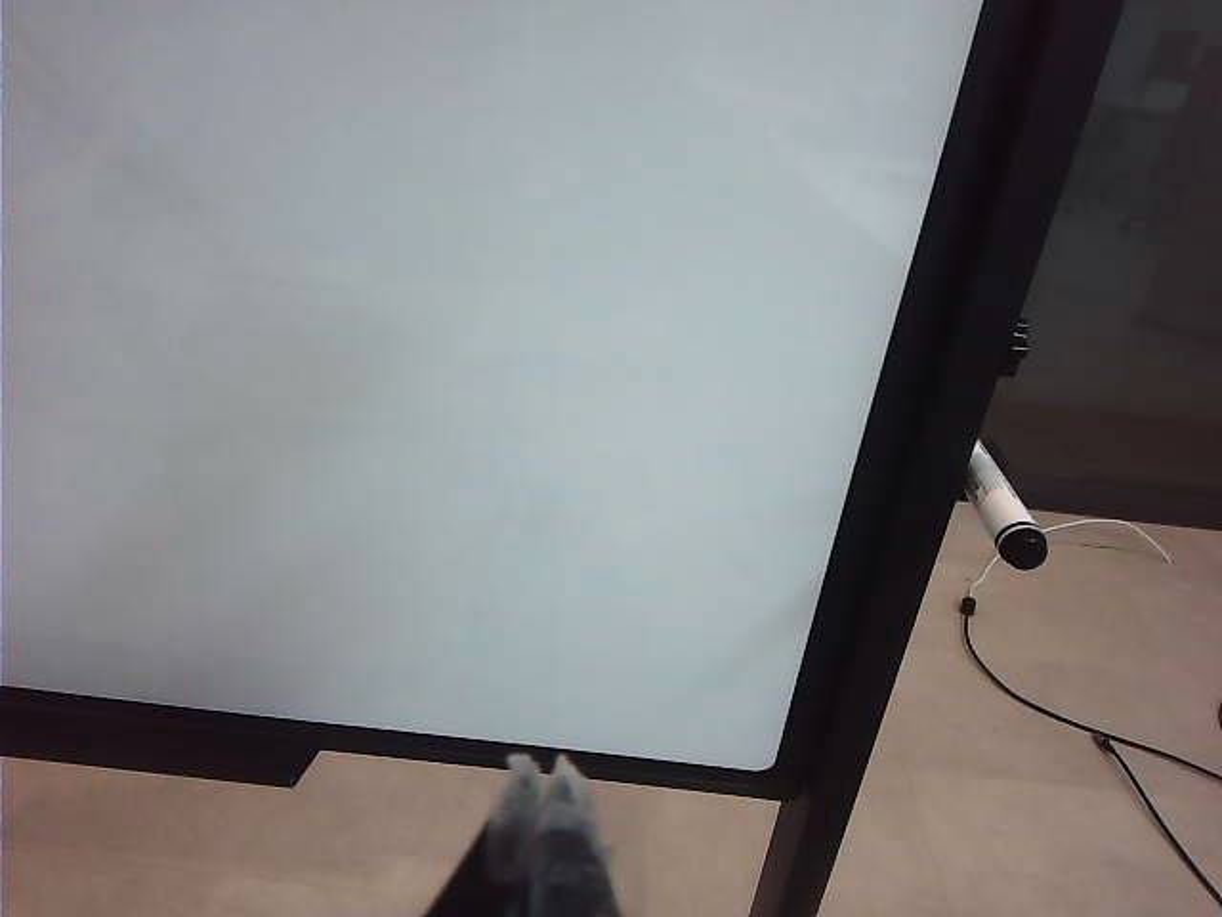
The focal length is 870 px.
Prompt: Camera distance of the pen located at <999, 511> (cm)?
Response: I'd say 31 centimeters.

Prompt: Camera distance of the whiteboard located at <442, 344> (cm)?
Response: I'd say 33 centimeters.

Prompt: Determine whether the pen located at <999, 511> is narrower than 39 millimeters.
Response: Yes

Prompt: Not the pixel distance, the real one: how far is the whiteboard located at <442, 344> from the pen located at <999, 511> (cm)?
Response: Straight line: 21 centimeters.

